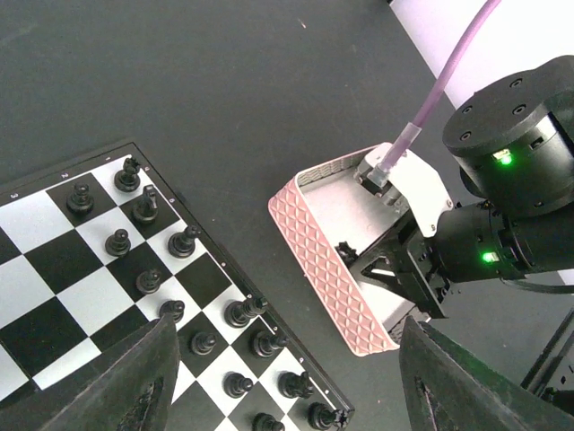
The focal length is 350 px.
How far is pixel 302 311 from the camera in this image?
309 millimetres

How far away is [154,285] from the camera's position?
0.756 feet

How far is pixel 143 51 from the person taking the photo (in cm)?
34.0

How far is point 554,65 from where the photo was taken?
0.17 meters

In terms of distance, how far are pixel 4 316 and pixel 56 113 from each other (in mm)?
158

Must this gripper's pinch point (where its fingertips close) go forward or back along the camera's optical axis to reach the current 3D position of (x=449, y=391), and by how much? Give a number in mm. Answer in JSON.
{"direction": "back", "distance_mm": 29}

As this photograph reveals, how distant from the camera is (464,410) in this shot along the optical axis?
2.44 inches

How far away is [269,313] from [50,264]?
151mm

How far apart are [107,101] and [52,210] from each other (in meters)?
0.12

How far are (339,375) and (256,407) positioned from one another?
9.0 centimetres

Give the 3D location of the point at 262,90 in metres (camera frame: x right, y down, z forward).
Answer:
(-0.030, -0.147, 0.406)

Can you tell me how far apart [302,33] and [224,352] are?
44.9 centimetres

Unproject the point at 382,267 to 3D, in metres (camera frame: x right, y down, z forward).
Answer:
(0.090, 0.047, 0.336)

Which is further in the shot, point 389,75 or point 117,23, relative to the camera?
point 389,75

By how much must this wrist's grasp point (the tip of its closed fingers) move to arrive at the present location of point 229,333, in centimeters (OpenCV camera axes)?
(-4.3, 4.9, 15.4)

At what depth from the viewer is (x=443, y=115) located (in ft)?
2.08

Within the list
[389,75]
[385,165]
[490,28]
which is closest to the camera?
[385,165]

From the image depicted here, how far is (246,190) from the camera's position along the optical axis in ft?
1.09

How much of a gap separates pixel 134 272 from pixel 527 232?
9.84 inches

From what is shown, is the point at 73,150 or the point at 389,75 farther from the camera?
the point at 389,75

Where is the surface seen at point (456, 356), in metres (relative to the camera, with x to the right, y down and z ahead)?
(0.033, 0.027, 0.070)

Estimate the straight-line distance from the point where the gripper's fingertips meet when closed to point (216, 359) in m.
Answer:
0.16

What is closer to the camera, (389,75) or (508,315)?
(508,315)

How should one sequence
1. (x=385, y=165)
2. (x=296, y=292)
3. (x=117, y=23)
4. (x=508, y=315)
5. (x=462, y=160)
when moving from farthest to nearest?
(x=508, y=315) > (x=117, y=23) > (x=296, y=292) > (x=385, y=165) > (x=462, y=160)

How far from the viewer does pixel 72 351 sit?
0.653ft

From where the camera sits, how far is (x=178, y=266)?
9.92 inches

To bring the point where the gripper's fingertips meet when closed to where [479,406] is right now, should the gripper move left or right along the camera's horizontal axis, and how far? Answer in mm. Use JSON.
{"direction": "right", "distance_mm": 31}
